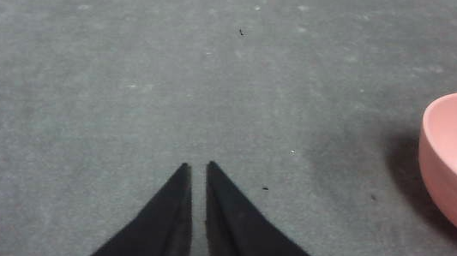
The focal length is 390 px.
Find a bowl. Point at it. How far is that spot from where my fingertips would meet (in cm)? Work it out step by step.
Where the fingertips would meet: pixel (202, 174), depth ≈ 12.3 cm
Bowl: pixel (443, 135), depth ≈ 27.3 cm
Ahead = object depth - fingertip depth = 27.3 - 12.3 = 15.0 cm
Right of the fingertips ≈ 16.9 cm
Down from the fingertips ≈ 0.8 cm
Distance = √(ahead² + right² + down²) = √(15.0² + 16.9² + 0.8²) = 22.6 cm
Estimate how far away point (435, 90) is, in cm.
38.5
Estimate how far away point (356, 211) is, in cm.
26.0
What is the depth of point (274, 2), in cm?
57.1
